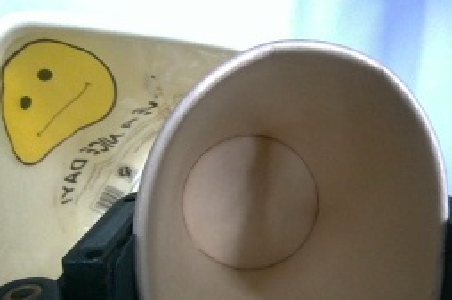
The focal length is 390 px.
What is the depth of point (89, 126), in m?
0.270
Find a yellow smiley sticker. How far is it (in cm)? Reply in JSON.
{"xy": [57, 82], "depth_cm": 23.5}
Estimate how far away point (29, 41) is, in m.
0.206
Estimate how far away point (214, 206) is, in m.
0.144
